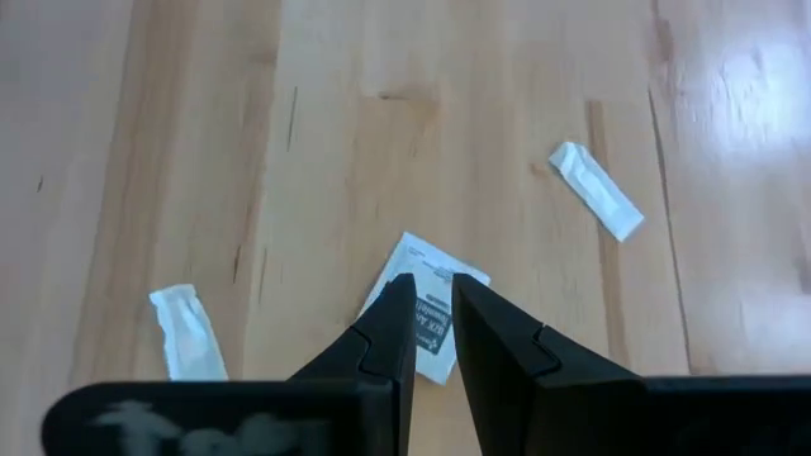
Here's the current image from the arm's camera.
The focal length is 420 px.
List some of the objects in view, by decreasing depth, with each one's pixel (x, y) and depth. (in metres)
- white paper sachet: [579, 170]; 0.230 m
- white paper sachet: [432, 270]; 0.204 m
- white paper sachet: [191, 351]; 0.180 m

